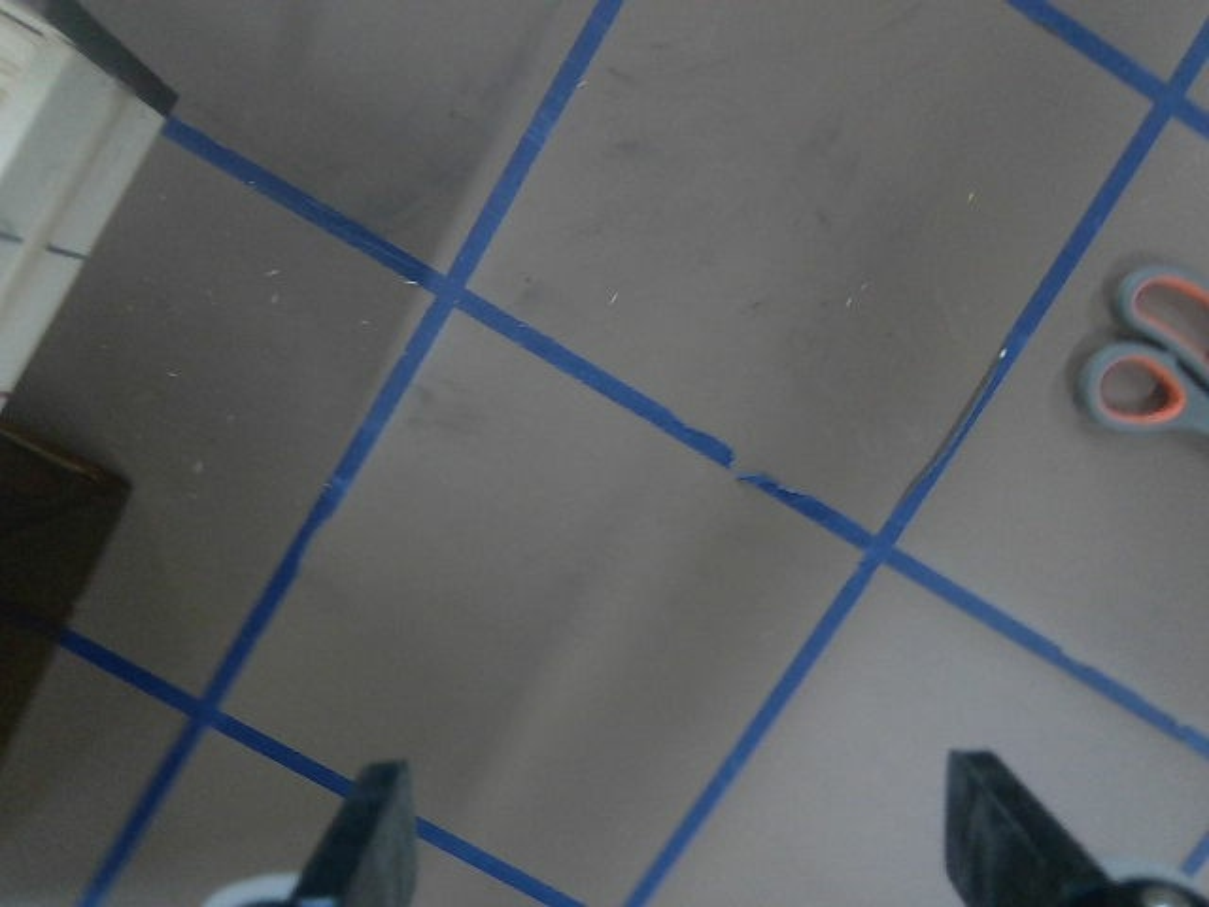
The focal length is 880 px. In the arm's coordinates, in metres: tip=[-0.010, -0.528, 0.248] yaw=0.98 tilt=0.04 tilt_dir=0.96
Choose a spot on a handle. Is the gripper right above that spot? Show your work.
Handle: at (1181, 405)
Spot straight below the gripper: (618, 524)
Error right in the picture ≈ 0.262 m
Error up in the picture ≈ 0.049 m
Picture right, in the arm's axes = (cos(yaw), sin(yaw)) = (cos(0.98), sin(0.98)) = (0.557, 0.830)
Picture up, in the arm's axes = (-sin(yaw), cos(yaw)) = (-0.830, 0.557)
Move = error right × picture right + error up × picture up = 0.262 × (0.557, 0.830) + 0.049 × (-0.830, 0.557) = (0.105, 0.245) m
Goal = tip + move = (-0.010, -0.528) + (0.105, 0.245) = (0.095, -0.283) m
Length of the move = √(0.105² + 0.245²) = 0.267 m
Lined up (within 0.02 m)? 0.267 ≥ 0.02, so no
